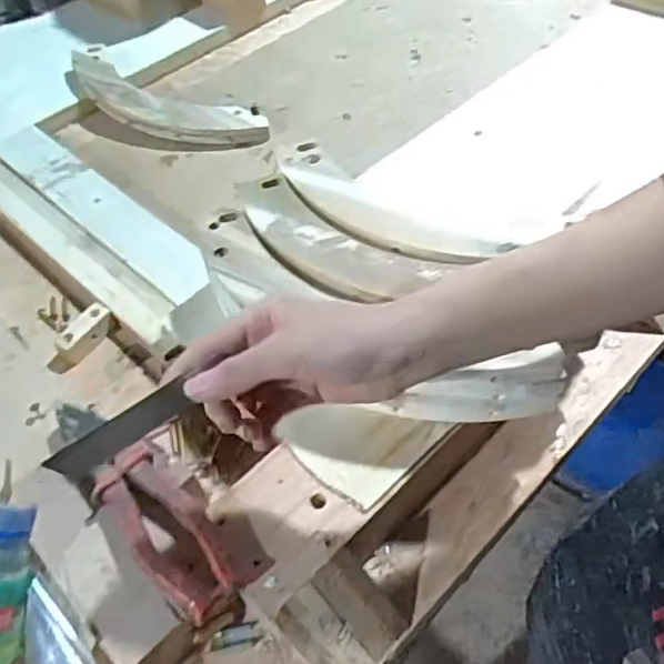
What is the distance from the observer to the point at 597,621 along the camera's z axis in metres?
0.42

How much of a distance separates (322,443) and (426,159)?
1.041ft

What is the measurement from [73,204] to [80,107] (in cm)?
19.7

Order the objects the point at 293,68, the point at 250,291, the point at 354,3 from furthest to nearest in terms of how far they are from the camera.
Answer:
the point at 354,3
the point at 293,68
the point at 250,291

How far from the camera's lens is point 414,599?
16.70 inches

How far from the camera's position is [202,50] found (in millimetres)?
879

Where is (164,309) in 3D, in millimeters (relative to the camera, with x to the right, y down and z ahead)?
(-145, -20, 574)

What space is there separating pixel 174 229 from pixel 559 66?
44.6cm

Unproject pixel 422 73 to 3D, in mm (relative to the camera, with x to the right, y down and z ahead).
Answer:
(111, -317, 814)

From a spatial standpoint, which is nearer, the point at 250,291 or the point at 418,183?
the point at 250,291

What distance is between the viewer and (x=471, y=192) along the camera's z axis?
0.60m

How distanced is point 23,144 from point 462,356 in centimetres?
62.0

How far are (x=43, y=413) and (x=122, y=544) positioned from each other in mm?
123

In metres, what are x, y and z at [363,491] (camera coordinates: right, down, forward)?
(0.020, 0.101, 0.420)

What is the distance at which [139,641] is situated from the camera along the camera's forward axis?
38.3 cm

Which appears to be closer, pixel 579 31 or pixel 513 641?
pixel 579 31

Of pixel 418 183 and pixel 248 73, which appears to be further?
pixel 248 73

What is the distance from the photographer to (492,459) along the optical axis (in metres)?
0.48

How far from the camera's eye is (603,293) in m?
0.33

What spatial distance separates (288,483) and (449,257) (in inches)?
7.46

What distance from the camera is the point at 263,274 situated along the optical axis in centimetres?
46.7

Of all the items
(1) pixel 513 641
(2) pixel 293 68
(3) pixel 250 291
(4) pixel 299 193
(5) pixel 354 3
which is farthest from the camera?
(1) pixel 513 641

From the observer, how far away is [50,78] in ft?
2.76
